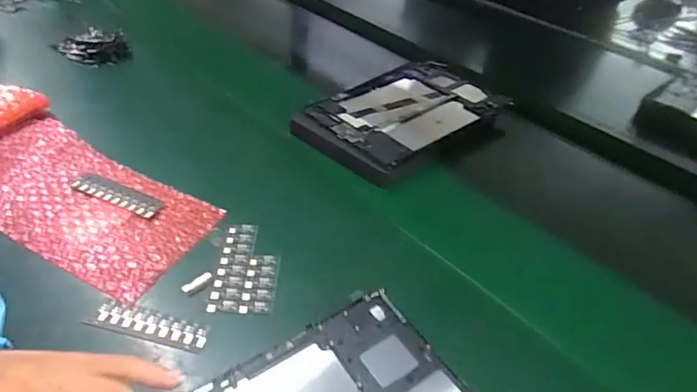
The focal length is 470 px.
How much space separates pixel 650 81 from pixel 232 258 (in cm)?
74.1

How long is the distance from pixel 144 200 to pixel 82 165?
0.094 meters

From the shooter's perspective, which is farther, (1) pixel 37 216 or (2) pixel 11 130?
(2) pixel 11 130

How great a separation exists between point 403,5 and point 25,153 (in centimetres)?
83.5

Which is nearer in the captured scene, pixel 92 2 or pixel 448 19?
pixel 92 2

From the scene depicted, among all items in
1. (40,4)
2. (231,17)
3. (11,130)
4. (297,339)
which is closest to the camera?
(297,339)

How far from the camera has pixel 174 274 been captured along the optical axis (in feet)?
1.267

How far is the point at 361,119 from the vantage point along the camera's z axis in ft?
1.813

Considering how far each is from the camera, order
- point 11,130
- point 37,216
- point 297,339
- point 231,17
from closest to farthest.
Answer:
point 297,339, point 37,216, point 11,130, point 231,17

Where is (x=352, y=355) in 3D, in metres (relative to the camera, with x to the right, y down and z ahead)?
(0.003, 0.108, 0.317)

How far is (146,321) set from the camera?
1.159ft

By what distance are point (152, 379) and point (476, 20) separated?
38.41 inches

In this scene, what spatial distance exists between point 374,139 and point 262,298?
0.224 metres

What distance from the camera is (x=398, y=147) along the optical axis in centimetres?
50.5

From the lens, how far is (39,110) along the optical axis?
1.741 ft

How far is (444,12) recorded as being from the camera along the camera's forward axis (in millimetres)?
1034

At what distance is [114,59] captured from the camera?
653 mm

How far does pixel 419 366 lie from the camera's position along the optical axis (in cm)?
31.3

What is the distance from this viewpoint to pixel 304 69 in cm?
72.8

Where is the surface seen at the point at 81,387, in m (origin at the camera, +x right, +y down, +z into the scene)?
(-0.139, 0.099, 0.244)

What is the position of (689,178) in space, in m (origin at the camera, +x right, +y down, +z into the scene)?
(0.424, -0.021, 0.583)

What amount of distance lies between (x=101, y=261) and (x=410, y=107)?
378 mm

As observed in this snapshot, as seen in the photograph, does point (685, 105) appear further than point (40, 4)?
No
